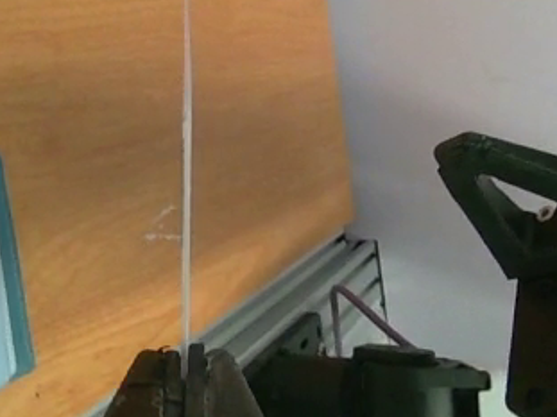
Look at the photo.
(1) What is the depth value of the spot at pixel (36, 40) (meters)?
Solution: I'd say 0.338 m.
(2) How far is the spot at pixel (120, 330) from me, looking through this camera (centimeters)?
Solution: Close to 39.7 cm.
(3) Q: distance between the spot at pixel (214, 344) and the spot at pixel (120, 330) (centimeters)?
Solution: I'd say 10.9 cm.
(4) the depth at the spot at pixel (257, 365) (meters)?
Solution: The spot at pixel (257, 365) sits about 0.544 m away.
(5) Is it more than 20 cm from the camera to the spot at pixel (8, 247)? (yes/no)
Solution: yes
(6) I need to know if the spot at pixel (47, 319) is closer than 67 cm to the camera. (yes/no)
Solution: yes
